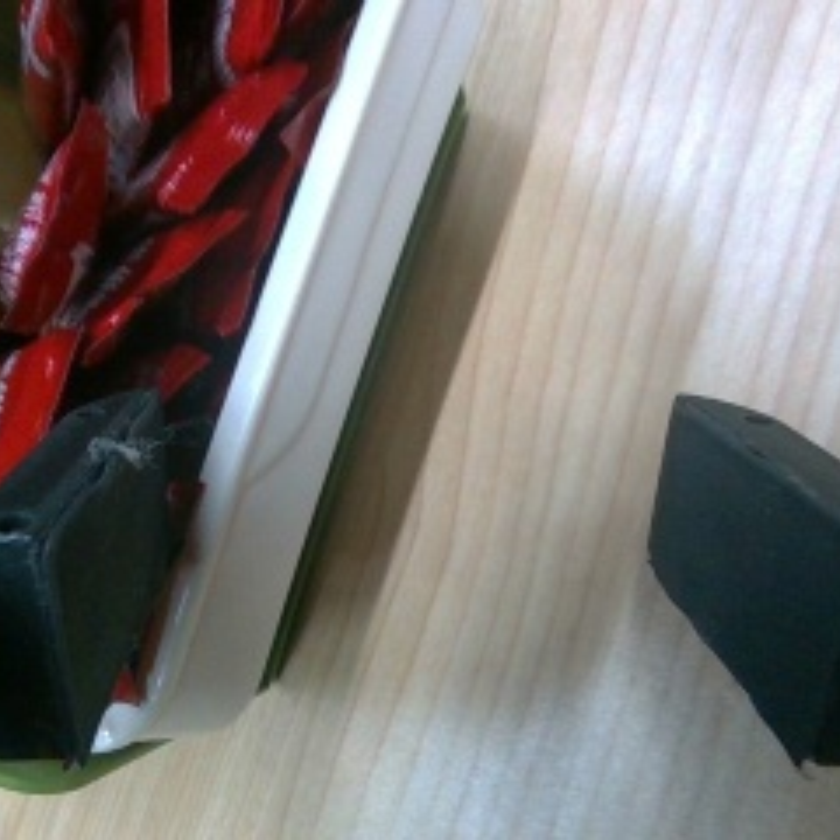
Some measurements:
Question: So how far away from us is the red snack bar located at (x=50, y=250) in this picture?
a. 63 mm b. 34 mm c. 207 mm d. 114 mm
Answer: d. 114 mm

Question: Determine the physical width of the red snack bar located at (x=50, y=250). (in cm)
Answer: 1.2 cm.

